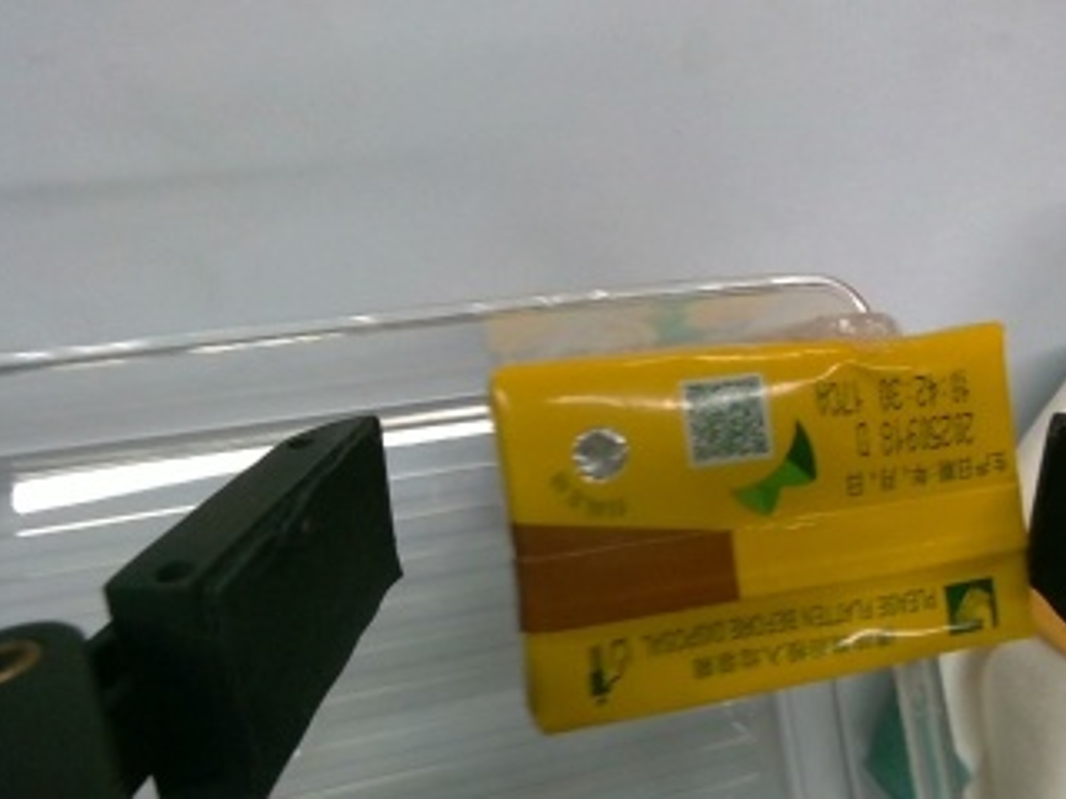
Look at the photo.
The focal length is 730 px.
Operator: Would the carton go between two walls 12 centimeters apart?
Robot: Yes
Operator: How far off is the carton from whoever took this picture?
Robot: About 9.9 centimeters
